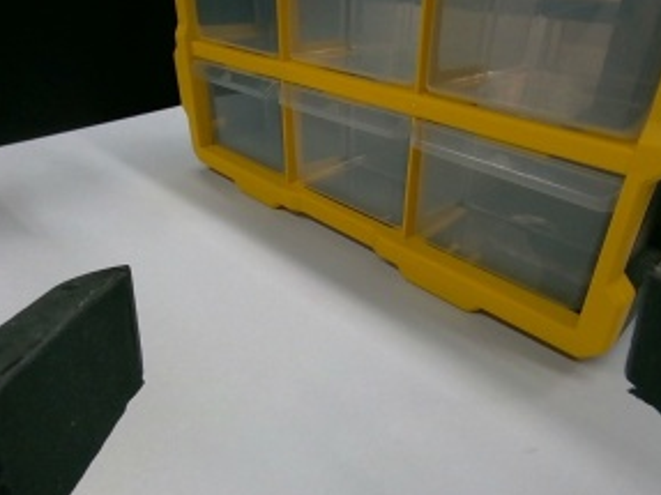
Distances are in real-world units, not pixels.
How far apart, point to point, are the point at 362,70 and the point at 231,473?
238 mm
Determine whether the point at 266,208 or the point at 231,473 is closer to the camera.
the point at 231,473
Estimate the distance that separates the point at 482,224 and the point at 236,468.
183 mm
Does the point at 236,468 or the point at 482,224 sit farther from the camera?
the point at 482,224
Depth-wise, which is further back, the point at 362,70 or the point at 540,111?
the point at 362,70
How much distance separates the camera from the point at 358,484?
207 mm
